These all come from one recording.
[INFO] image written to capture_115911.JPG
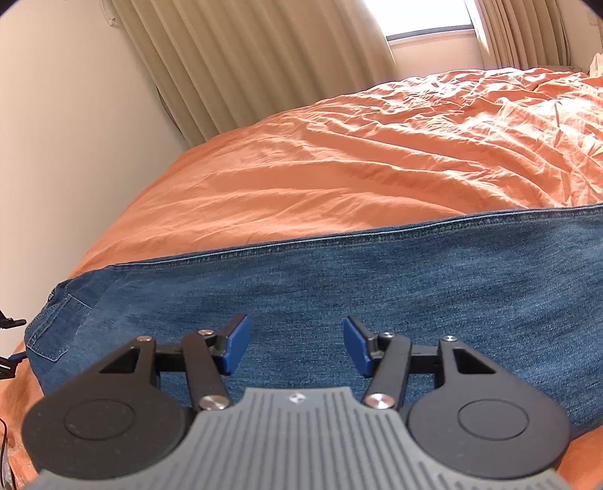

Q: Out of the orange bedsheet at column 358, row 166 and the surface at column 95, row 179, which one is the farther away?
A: the surface at column 95, row 179
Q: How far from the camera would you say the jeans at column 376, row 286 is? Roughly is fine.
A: approximately 23cm
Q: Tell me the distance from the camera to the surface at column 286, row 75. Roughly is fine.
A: approximately 140cm
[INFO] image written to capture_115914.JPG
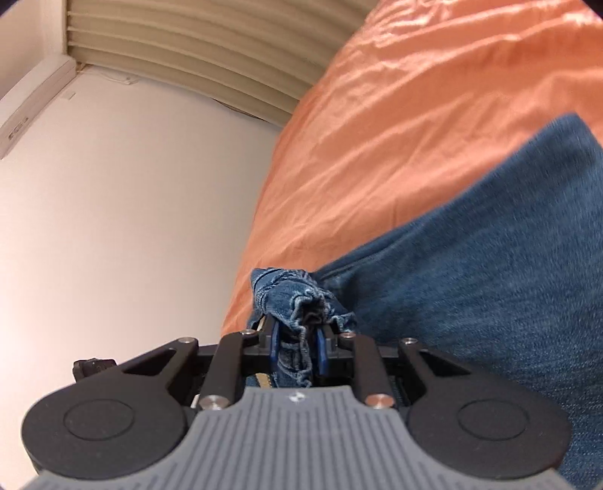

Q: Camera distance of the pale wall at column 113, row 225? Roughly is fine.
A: approximately 121cm
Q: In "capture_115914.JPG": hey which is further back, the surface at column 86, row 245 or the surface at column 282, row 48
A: the surface at column 282, row 48
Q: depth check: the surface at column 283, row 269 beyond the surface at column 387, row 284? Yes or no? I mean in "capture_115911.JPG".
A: yes
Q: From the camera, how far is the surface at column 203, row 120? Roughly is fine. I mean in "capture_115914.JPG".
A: approximately 166cm
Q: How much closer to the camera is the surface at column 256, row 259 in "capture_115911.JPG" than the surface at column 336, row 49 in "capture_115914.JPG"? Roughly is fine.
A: 92cm
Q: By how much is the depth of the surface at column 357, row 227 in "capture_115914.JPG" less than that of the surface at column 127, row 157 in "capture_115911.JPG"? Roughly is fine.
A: 111cm
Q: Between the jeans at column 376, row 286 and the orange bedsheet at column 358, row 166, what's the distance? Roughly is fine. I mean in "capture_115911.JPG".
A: approximately 21cm
